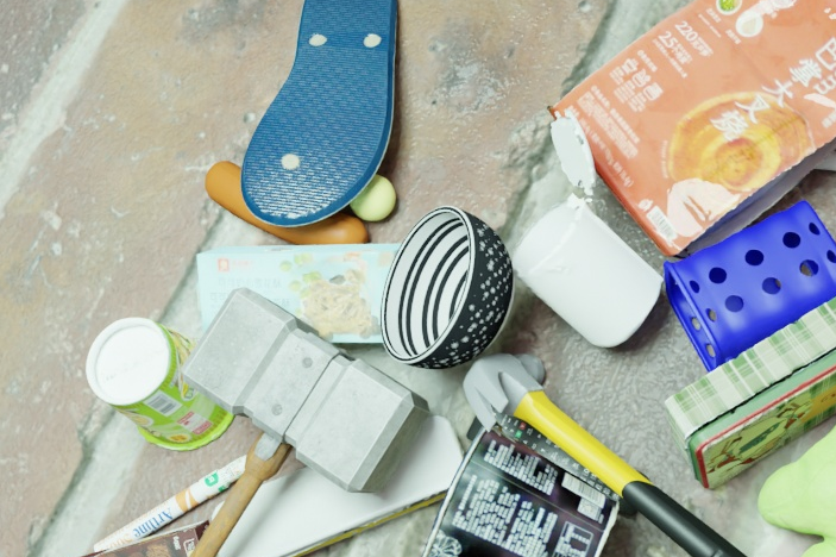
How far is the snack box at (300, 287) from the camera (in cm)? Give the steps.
Endpoints: (197, 293), (383, 293)
Physical size ~ 15.3 cm
Size in the image = 383 - 197 = 186 px
Focal length ~ 1090 px
Distance = focal length * physical size / size in the image = 1090 * 15.3 / 186 = 89.7 cm
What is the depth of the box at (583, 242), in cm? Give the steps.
Endpoints: (551, 122), (653, 308)
Physical size ~ 15.9 cm
Size in the image = sqrt((653 - 551)**2 + (308 - 122)**2) = 212 px
Distance = focal length * physical size / size in the image = 1090 * 15.9 / 212 = 81.8 cm
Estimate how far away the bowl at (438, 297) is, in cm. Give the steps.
Endpoints: (446, 206), (446, 368)
Physical size ~ 12.0 cm
Size in the image = 368 - 206 = 162 px
Distance = focal length * physical size / size in the image = 1090 * 12.0 / 162 = 80.7 cm
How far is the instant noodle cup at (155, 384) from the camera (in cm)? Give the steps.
Endpoints: (101, 331), (220, 437)
Physical size ~ 12.8 cm
Size in the image = sqrt((220 - 101)**2 + (437 - 331)**2) = 159 px
Distance = focal length * physical size / size in the image = 1090 * 12.8 / 159 = 87.7 cm
